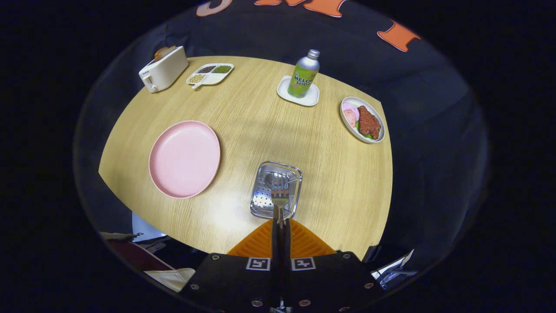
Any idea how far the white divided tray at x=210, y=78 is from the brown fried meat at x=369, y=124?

roughly 0.562 metres

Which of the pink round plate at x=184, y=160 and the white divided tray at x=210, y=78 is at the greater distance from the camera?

the white divided tray

